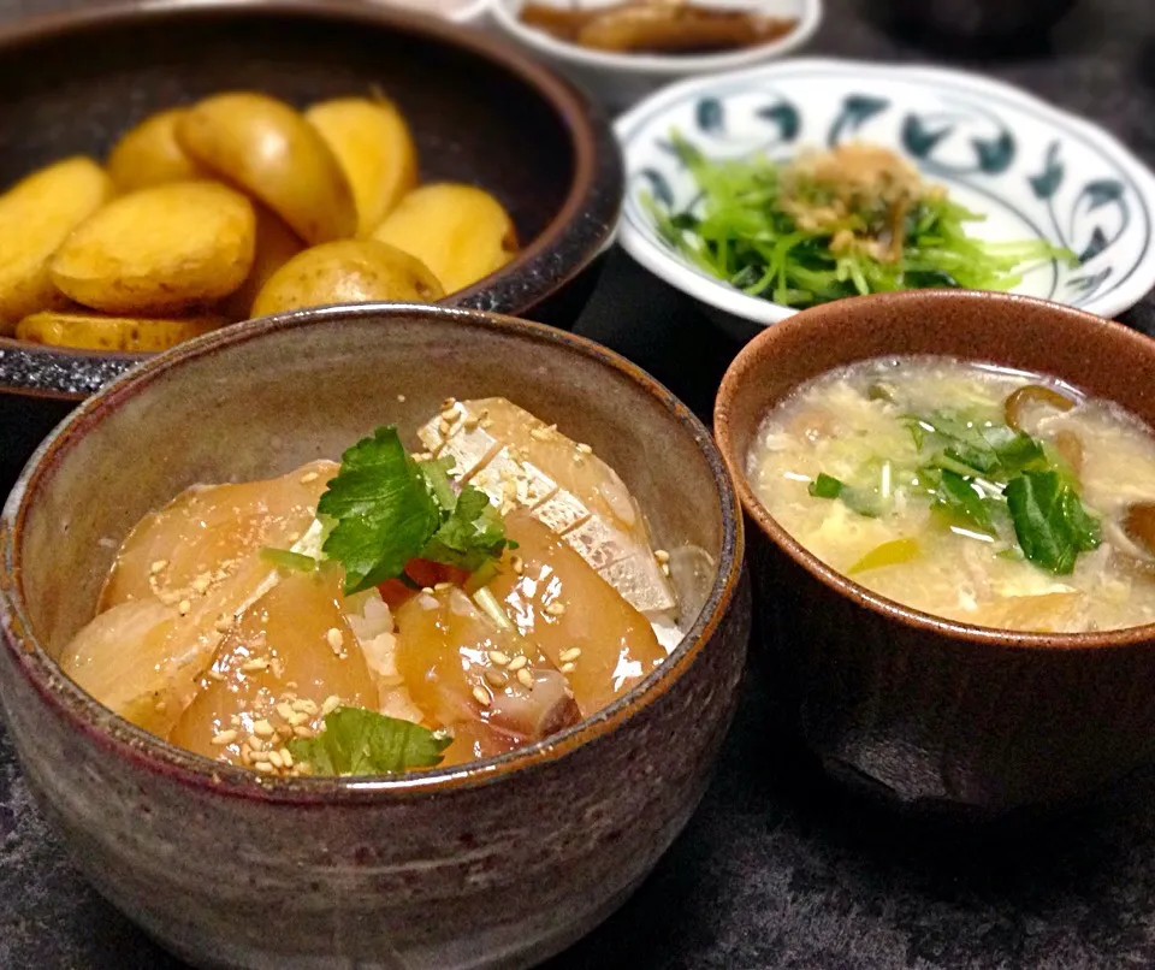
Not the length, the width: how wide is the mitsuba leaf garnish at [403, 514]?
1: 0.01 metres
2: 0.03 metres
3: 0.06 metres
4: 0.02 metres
2
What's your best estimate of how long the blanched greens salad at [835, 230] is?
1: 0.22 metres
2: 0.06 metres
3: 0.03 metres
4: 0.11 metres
4
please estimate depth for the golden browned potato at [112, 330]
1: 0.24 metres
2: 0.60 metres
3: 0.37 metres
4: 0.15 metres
3
